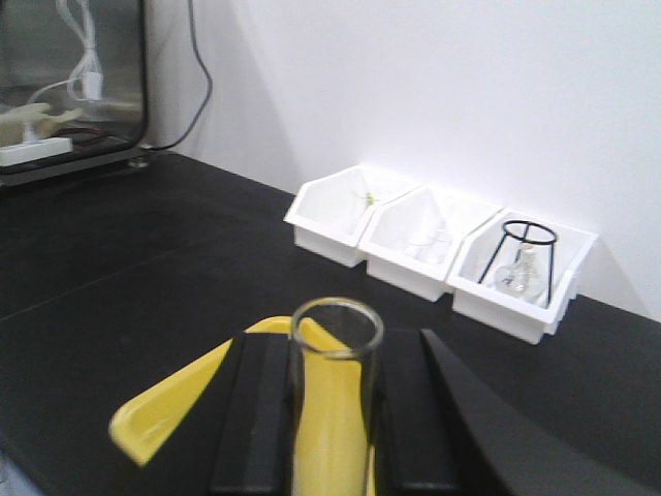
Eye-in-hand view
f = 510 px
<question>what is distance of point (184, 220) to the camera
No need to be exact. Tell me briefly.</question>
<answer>Close to 101 cm.</answer>
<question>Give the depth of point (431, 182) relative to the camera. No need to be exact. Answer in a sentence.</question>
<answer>I'd estimate 100 cm.</answer>
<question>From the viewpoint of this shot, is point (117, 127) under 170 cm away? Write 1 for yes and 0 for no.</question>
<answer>1</answer>
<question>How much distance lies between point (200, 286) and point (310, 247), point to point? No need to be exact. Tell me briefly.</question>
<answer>Approximately 22 cm.</answer>
